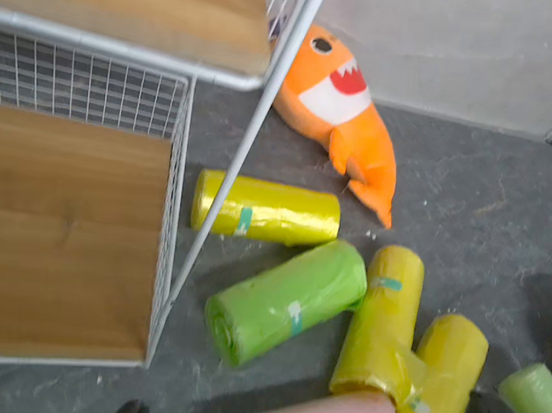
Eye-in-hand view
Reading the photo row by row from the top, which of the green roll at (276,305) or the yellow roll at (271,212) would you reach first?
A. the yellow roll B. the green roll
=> A
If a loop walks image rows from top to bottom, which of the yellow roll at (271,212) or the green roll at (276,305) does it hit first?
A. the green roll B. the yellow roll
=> B
